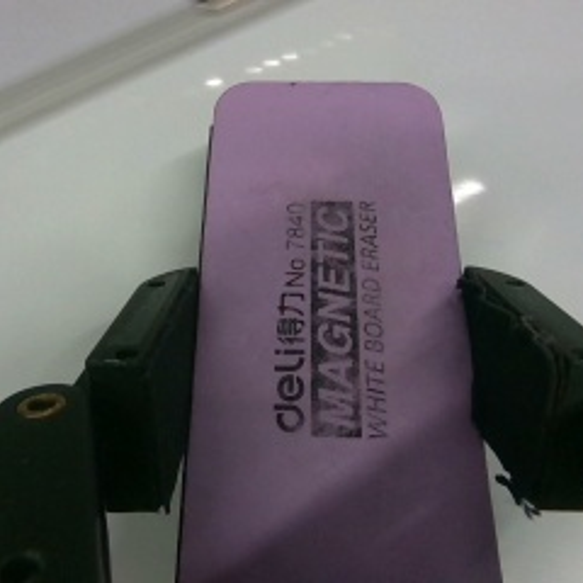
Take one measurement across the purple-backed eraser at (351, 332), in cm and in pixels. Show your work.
Physical span: about 4.3 cm
Edges: (200, 332), (465, 332)
Span in the image = 465 - 200 = 265 px
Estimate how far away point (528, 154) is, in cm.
14.3
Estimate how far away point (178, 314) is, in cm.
7.9
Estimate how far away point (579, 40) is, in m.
0.16
